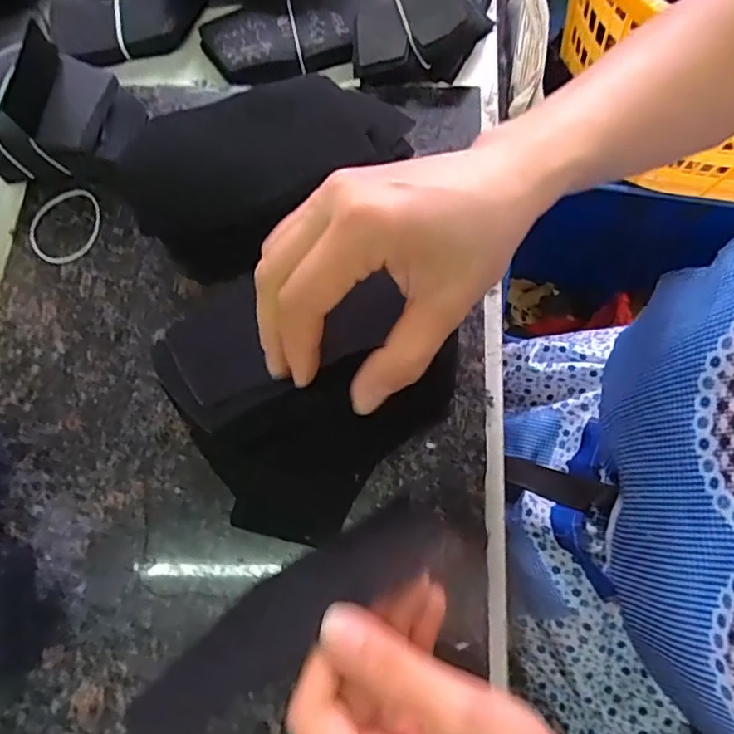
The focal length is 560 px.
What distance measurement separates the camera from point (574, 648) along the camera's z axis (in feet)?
1.293

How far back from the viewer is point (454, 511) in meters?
0.355

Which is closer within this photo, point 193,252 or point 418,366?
point 418,366

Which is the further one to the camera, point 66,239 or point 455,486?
point 66,239

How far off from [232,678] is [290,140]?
1.023 feet

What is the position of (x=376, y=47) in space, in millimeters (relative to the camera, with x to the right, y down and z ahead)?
(7, -249, 439)

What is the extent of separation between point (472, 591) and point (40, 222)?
41.2 cm

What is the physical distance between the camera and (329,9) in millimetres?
490

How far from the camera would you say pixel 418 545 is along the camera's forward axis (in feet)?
1.145

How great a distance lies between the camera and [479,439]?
36.8cm

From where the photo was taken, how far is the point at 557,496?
1.374ft

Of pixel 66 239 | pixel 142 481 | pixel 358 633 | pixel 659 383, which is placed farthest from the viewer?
pixel 66 239

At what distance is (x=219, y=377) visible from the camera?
0.332 meters

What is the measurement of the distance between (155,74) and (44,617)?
43.8 centimetres

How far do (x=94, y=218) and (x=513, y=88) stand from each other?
14.52 inches

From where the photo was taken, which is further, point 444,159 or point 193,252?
point 193,252

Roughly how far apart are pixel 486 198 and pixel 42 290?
0.341 metres

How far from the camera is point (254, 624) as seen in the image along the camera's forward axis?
0.940 feet

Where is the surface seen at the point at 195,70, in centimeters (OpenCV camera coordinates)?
(-15.3, -26.4, 50.1)

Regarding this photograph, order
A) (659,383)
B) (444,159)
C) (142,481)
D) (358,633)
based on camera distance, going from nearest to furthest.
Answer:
1. (358,633)
2. (444,159)
3. (659,383)
4. (142,481)

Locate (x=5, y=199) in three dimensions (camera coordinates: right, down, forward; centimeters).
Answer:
(-29.8, -13.8, 46.4)

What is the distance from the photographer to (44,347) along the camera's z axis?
40.3 centimetres

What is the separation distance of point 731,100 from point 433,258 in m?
0.210
